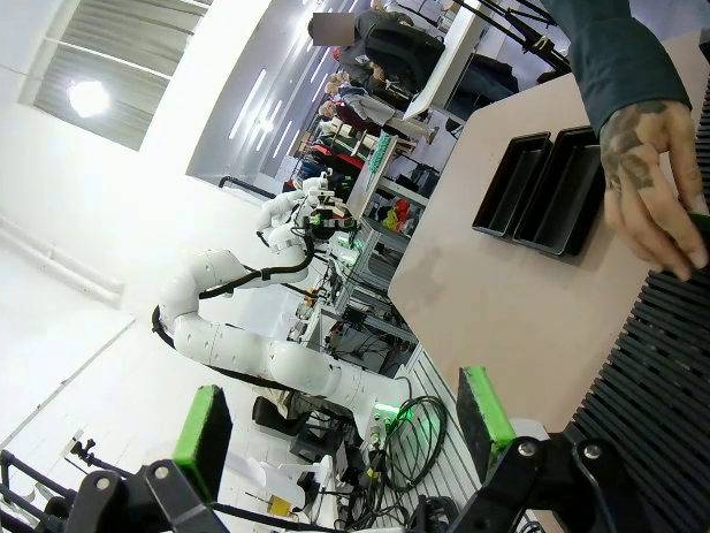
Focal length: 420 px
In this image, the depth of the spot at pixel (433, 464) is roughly 0.817 m.
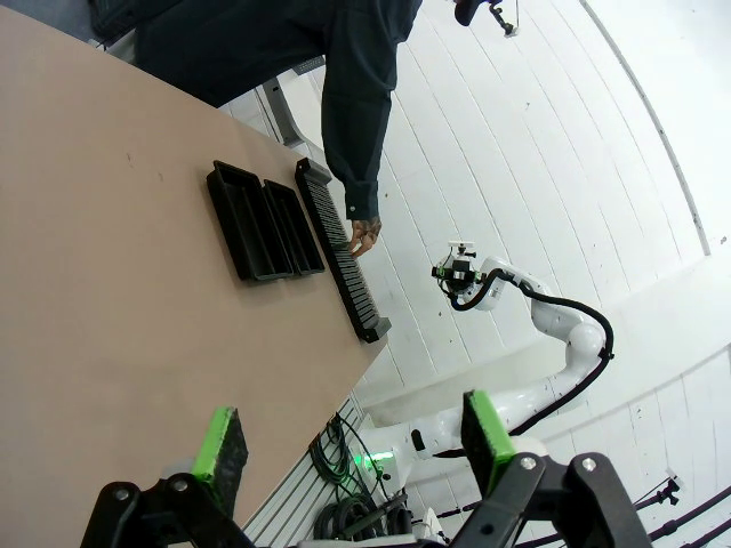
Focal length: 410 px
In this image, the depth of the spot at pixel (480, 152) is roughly 2.048 m.
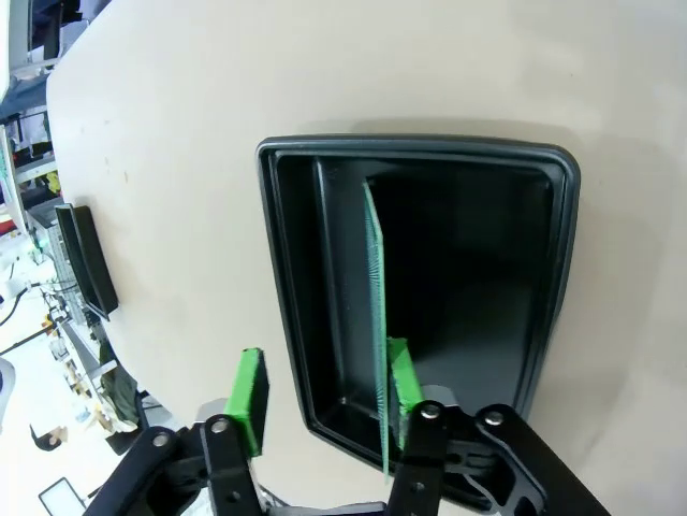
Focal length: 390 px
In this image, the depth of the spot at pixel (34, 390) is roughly 1.710 m.
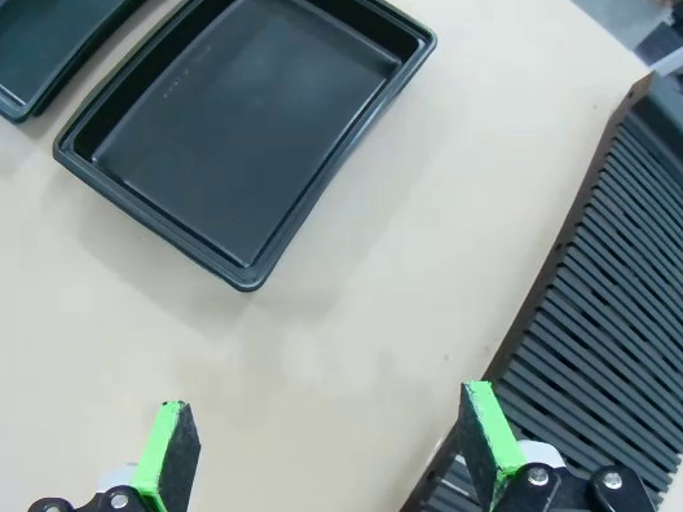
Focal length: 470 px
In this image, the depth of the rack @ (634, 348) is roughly 0.260 m.
